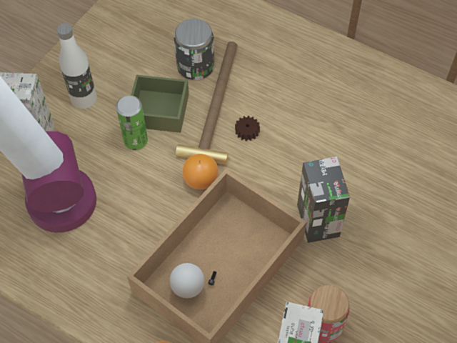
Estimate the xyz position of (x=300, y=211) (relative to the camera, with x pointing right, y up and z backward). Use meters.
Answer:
(0.148, -0.083, -1.546)

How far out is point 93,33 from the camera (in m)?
1.83

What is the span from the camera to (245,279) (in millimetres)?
1487

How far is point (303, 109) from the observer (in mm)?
1706

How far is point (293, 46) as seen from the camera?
70.98 inches

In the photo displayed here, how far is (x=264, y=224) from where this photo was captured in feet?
5.09

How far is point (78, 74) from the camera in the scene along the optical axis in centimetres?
161.4

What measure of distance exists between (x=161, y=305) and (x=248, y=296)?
16.1 cm

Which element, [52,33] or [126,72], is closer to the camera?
[126,72]

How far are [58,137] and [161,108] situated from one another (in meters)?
0.31

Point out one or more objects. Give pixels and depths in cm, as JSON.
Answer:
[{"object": "bin", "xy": [162, 101], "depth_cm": 171.7}, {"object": "gear", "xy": [247, 128], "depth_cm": 165.5}]

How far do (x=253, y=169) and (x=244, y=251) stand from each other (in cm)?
19.5

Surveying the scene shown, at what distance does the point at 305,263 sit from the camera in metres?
1.51

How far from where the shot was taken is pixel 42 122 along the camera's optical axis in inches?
62.58

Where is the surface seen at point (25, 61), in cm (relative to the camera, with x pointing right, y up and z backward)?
(-70.1, 37.8, -260.8)

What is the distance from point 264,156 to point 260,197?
0.16 m

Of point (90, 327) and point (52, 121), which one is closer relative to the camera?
point (90, 327)

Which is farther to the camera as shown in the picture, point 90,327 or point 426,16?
point 426,16
